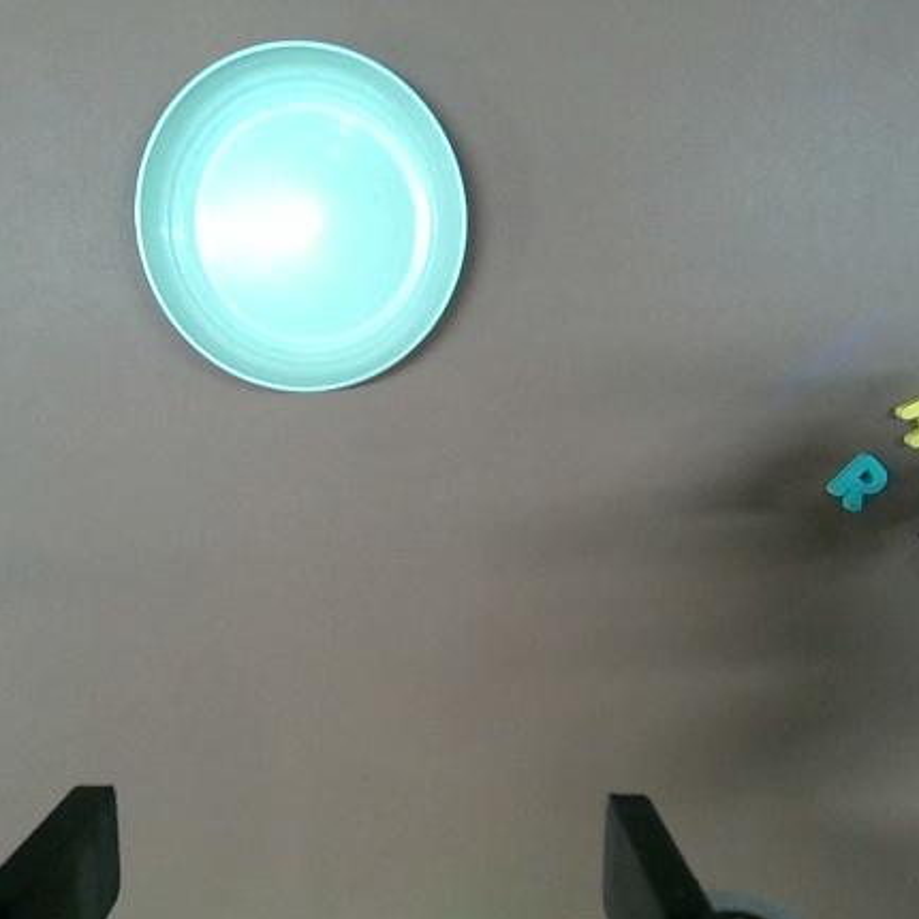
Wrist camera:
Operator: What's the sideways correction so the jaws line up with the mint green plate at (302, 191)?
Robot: 6.0cm to the left
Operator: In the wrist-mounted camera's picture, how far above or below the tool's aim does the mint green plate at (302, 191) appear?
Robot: 23.5cm up
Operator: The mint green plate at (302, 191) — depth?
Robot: around 50.8cm
